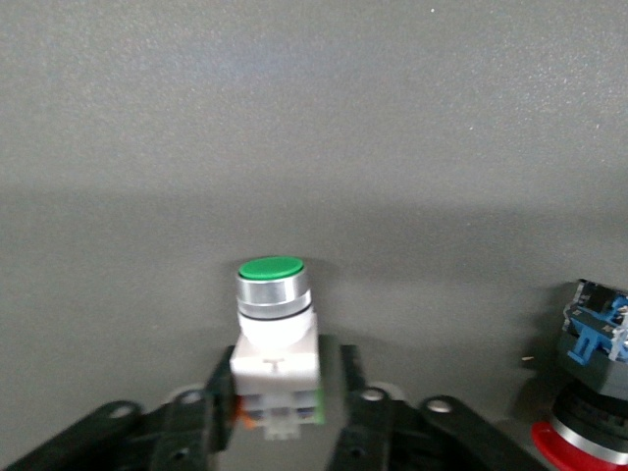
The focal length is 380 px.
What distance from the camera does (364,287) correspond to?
165 mm

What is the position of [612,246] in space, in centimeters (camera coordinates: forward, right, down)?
(16.1, 12.6, 0.3)

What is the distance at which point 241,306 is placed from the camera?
139 mm

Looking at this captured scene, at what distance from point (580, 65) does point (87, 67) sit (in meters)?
0.188

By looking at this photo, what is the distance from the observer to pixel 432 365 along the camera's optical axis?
0.570ft

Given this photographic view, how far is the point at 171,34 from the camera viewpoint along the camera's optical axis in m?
0.141

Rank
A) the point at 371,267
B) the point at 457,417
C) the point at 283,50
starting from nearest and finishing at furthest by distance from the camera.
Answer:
the point at 457,417 → the point at 283,50 → the point at 371,267

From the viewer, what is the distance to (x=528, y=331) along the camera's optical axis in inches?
6.68

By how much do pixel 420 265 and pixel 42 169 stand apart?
0.160 m

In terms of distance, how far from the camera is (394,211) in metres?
0.157

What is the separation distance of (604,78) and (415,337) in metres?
0.128

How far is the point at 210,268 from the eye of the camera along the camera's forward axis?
16.3 centimetres

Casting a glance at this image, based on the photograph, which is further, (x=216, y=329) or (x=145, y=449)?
(x=216, y=329)

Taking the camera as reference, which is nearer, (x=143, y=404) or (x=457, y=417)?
(x=457, y=417)

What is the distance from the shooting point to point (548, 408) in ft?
0.588

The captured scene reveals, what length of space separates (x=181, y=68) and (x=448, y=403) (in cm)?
14.8

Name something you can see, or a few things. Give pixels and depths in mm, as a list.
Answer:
- green-capped push-button (275, 329): 137 mm

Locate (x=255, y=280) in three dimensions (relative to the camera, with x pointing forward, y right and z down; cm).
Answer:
(13.6, -2.2, 1.4)
